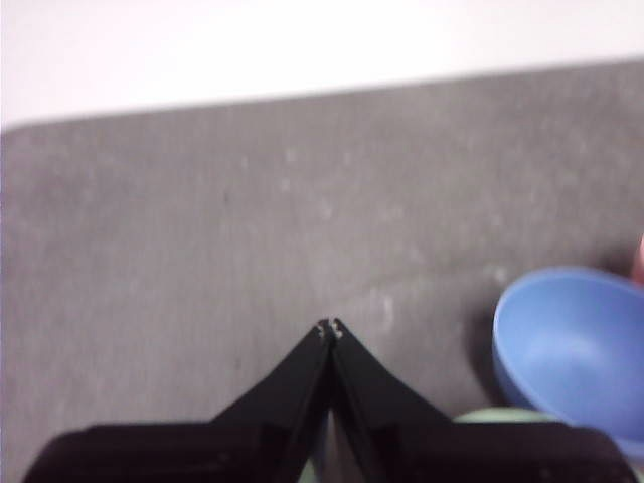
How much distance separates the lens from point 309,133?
26.93 inches

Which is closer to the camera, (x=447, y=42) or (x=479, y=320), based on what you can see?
(x=479, y=320)

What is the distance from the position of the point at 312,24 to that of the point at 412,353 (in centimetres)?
55.2

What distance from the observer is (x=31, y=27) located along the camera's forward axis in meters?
0.642

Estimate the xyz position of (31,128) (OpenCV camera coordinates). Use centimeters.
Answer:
(-46.2, -17.7, 71.2)

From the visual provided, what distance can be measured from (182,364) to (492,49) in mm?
737

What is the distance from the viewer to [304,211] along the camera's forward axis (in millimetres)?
547

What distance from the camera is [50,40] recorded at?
25.86 inches

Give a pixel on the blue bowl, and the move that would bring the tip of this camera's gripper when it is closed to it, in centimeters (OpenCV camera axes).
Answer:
[571, 347], offset (20.3, 6.2, 25.4)

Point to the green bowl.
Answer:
(498,414)

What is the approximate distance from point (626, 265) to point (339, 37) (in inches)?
20.88

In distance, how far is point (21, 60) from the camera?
0.664 metres

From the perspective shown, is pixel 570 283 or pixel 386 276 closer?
pixel 570 283

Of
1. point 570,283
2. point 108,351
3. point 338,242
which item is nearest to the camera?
point 570,283

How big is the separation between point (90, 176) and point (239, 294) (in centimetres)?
30.8

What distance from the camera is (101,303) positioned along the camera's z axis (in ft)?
1.470

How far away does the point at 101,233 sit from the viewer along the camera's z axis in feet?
1.716

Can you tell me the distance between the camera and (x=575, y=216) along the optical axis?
53.3 cm

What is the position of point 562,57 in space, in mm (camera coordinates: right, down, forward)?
(432, -342, 851)
